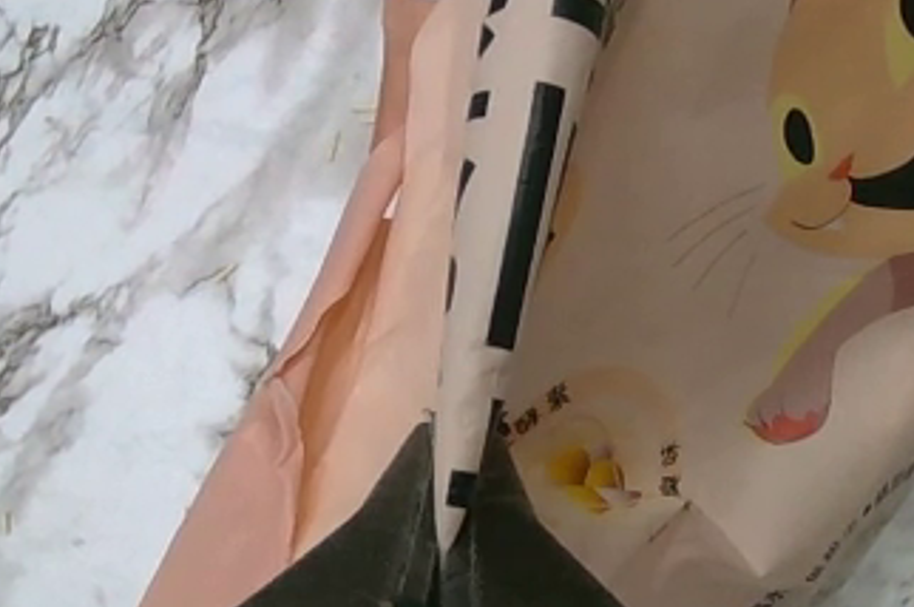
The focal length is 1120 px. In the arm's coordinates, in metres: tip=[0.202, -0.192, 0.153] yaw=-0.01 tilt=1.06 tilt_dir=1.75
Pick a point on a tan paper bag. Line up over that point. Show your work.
Tan paper bag: at (773, 41)
Where the gripper would land: (661, 465)
Gap right in the image ≈ 0.045 m
Gap up in the image ≈ 0.046 m
Image right, in the arm's axes = (cos(yaw), sin(yaw)) = (cos(-0.01), sin(-0.01)) = (1.000, -0.010)
Image up, in the arm's axes = (-sin(yaw), cos(yaw)) = (0.010, 1.000)
Move = gap right · image right + gap up · image up = 0.045 · (1.000, -0.010) + 0.046 · (0.010, 1.000) = (0.045, 0.046) m
New position = tip + move = (0.202, -0.192) + (0.045, 0.046) = (0.247, -0.146) m
Distance to move = √(0.045² + 0.046²) = 0.064 m
Lined up before the move (within 0.02 m)? 0.064 ≥ 0.02, so no
